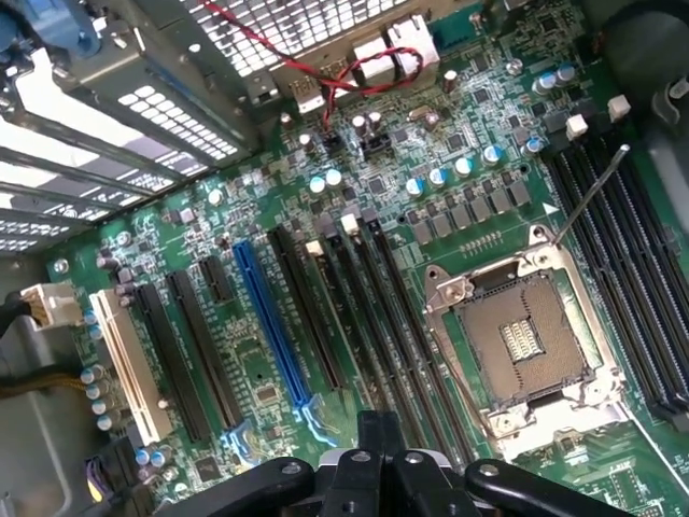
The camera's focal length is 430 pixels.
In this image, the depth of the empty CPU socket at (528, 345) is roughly 22 cm.
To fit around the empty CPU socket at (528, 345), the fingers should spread 5 cm.
